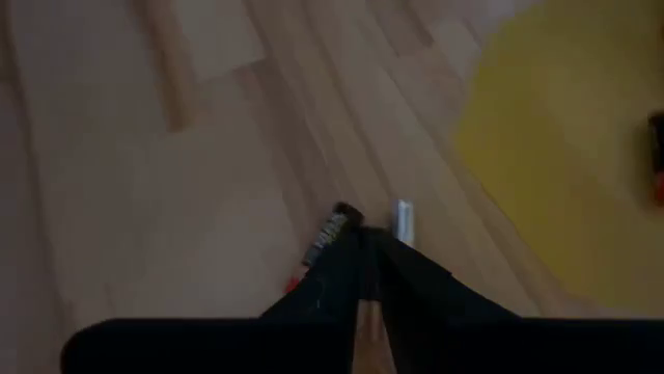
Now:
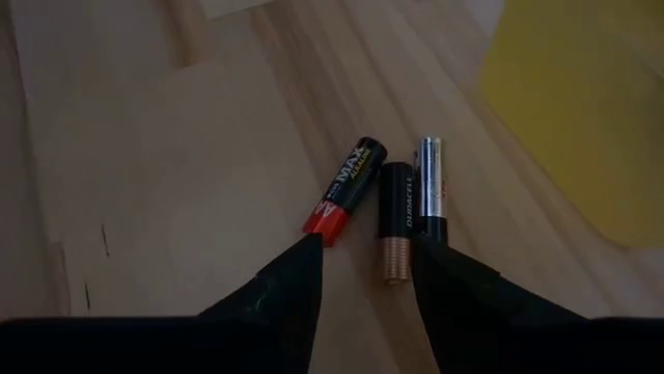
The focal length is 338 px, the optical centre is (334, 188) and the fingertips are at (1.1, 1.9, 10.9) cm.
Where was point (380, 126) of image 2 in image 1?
[360, 186]
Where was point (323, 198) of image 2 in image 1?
[302, 262]
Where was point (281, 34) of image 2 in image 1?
[268, 95]
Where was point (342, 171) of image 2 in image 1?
[320, 237]
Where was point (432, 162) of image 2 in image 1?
[405, 224]
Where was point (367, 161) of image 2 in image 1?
[343, 229]
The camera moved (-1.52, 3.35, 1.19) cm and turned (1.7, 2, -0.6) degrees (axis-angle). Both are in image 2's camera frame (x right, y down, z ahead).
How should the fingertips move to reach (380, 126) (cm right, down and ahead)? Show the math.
Same point in image 1: (360, 186)
Lens distortion: small
With the camera's turn undone = (360, 186) rotated by (-1.7, -2, 0.6) degrees = (348, 196)
Parallax in y = 196 - 126 = 70 px
Pixels from centre = 196 - 188 = 8 px
Depth = (focal length · move down - pixels from centre · move ahead) / parallax = (338 · 3.35 - 8 · 1.19) / 70 = (1132.3 - 9.52) / 70 = 1122.78 / 70 = 16.0 cm
Right of the camera = (x - centre x) · depth / focal length = (380 - 334) · 16.0 / 338 = 2.2 cm
Down from the camera = (y - centre y) · depth / focal length = (126 - 188) · 16.0 / 338 = -2.9 cm
Offset = (right, down, depth) - fingertips = (2.2, -2.9, 16.0) - (1.1, 1.9, 10.9) = (1.1, -4.8, 5.1) cm
Would closing now pinch that exact spot? no
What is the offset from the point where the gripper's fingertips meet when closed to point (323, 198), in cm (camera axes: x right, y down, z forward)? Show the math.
Same point in image 1: (302, 262)
Lens distortion: small
With the camera's turn undone = (302, 262) rotated by (-1.7, -2, 0.6) degrees = (289, 272)
Parallax in y = 272 - 198 = 74 px
Pixels from centre = 272 - 188 = 84 px
Depth = (focal length · move down - pixels from centre · move ahead) / parallax = (338 · 3.35 - 84 · 1.19) / 74 = (1132.3 - 99.96) / 74 = 1032.34 / 74 = 14.0 cm
Right of the camera = (x - centre x) · depth / focal length = (323 - 334) · 14.0 / 338 = -0.5 cm
Down from the camera = (y - centre y) · depth / focal length = (198 - 188) · 14.0 / 338 = 0.4 cm
Offset = (right, down, depth) - fingertips = (-0.5, 0.4, 14.0) - (1.1, 1.9, 10.9) = (-1.6, -1.5, 3.1) cm
Would closing now pinch that exact spot? no
